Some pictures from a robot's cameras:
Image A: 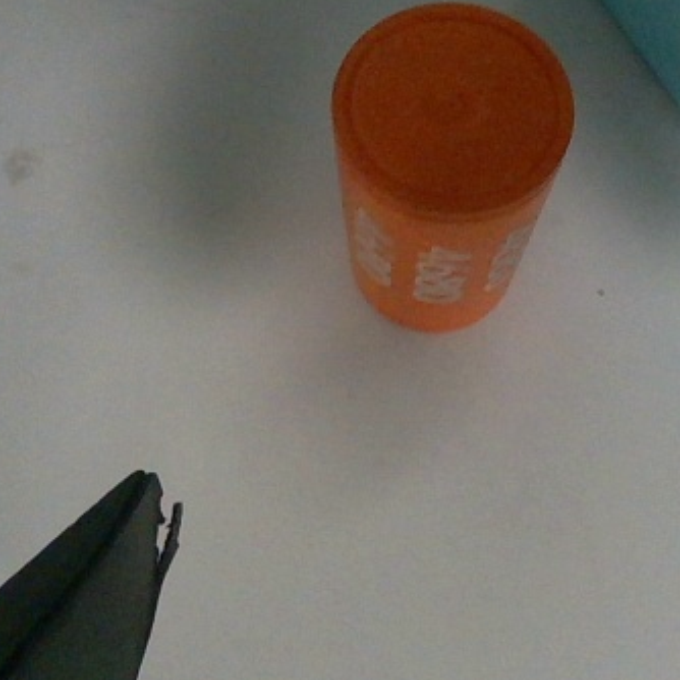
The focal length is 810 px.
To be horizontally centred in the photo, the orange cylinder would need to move left.
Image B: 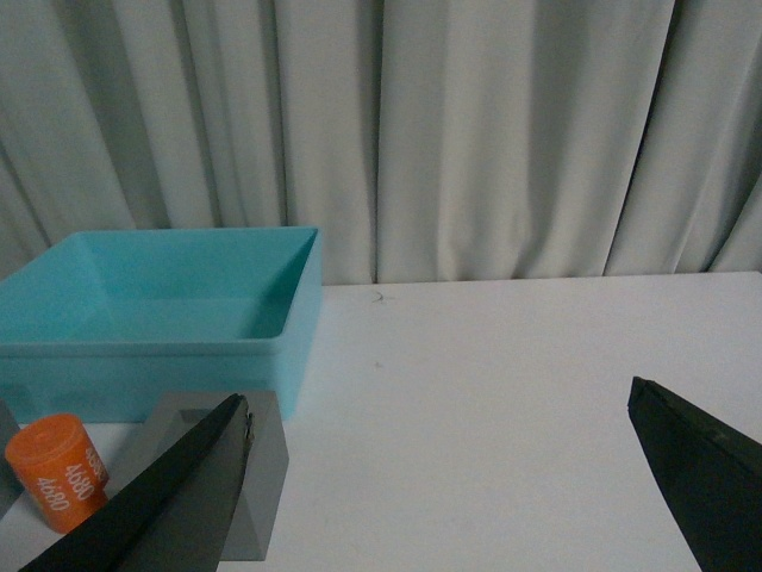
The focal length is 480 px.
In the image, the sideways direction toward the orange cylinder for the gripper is left.
